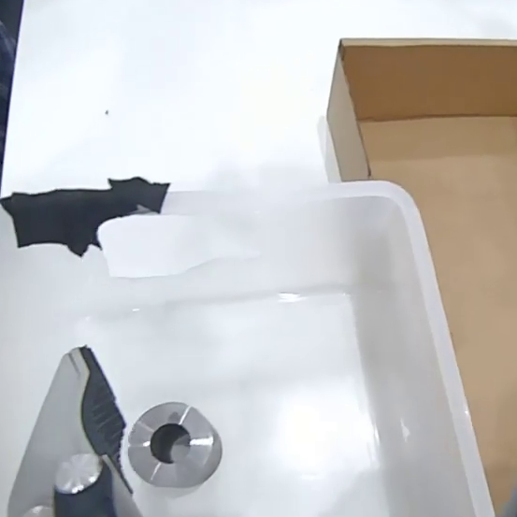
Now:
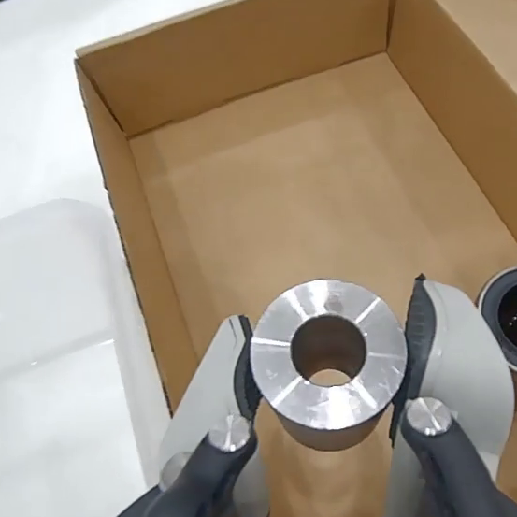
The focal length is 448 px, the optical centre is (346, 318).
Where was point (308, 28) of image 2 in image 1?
[512, 80]
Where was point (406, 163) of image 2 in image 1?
out of view
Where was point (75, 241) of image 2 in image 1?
[367, 215]
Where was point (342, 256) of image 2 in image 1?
[503, 279]
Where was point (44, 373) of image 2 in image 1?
[242, 308]
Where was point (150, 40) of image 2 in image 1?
[402, 52]
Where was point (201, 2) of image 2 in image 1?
[399, 15]
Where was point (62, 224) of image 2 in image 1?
[376, 201]
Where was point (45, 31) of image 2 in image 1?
out of view
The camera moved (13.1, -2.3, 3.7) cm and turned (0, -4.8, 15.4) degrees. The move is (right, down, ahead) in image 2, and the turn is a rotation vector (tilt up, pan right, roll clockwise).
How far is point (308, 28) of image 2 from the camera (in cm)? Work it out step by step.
Match in image 1: (512, 80)
Lens distortion: too large to triangulate
Depth by eye ≈ 29.7 cm
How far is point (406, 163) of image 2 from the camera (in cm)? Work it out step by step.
Match in image 1: out of view, so can't triangulate
Depth by eye ≈ 29.6 cm
